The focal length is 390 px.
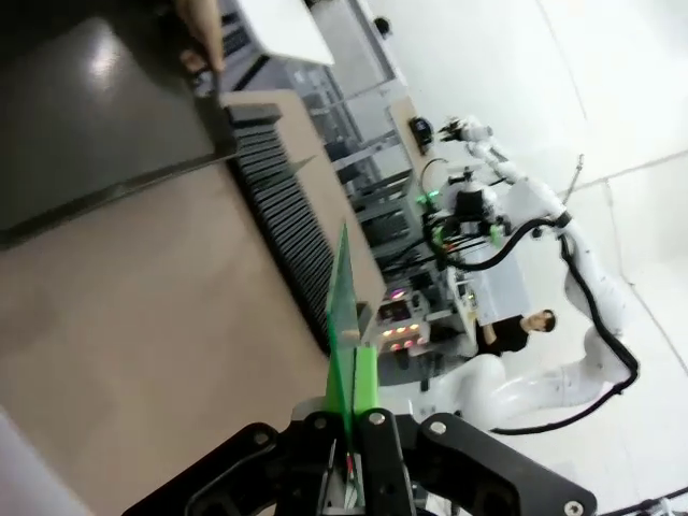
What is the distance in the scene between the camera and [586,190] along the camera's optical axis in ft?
12.169

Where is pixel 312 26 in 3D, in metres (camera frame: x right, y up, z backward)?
(-0.117, 0.869, -1.243)

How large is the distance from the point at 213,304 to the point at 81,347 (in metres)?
0.200

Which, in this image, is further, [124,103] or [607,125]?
[607,125]

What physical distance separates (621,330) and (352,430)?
859 millimetres

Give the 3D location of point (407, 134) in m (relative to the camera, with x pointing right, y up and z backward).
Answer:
(0.401, 0.812, -2.347)

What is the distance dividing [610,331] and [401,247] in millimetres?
1917

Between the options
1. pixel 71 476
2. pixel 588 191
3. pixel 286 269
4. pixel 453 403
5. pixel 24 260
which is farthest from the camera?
pixel 588 191

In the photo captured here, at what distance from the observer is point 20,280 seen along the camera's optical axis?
0.849ft

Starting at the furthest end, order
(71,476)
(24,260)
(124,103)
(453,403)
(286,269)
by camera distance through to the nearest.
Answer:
(453,403)
(286,269)
(124,103)
(24,260)
(71,476)

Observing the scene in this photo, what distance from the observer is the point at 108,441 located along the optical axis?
11.48 inches

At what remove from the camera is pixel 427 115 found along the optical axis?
3925 millimetres

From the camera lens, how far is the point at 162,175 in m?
0.433

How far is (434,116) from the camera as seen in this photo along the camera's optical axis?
3.911m

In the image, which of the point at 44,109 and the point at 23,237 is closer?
the point at 23,237

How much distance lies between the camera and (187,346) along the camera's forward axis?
42.4 centimetres

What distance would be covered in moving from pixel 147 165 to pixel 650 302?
4.500 metres

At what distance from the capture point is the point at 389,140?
7.413 feet

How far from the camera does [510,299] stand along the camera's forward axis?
2633 millimetres

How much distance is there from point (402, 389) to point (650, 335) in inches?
133.37

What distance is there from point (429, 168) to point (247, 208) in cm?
226.3

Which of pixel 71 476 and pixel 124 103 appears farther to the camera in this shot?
pixel 124 103

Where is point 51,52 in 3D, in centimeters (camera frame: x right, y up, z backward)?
(-32.4, 23.3, -29.4)
